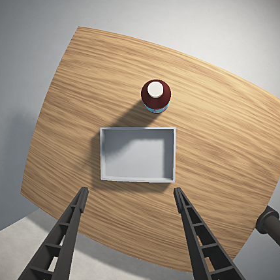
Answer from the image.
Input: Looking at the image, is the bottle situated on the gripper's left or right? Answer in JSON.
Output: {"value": "right"}
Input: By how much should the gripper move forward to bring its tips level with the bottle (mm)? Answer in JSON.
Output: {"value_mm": 226}
